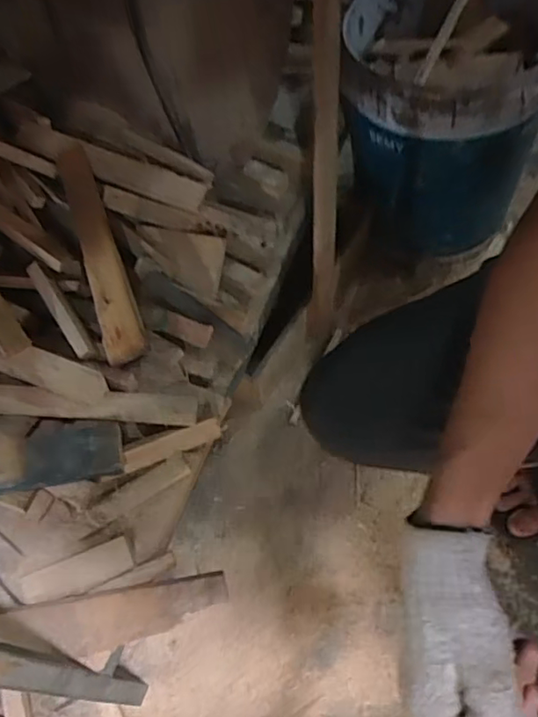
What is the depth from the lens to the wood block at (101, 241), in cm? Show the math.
Edge pixels: (73, 144), (129, 362)
True span across the view ≈ 26.1 cm
Span in the image = √((129 - 73)² + (362 - 144)²) = 225 px
Focal length ≈ 580 px
Depth = focal length × true span / span in the image = 580 × 26.1 / 225 = 67.3 cm
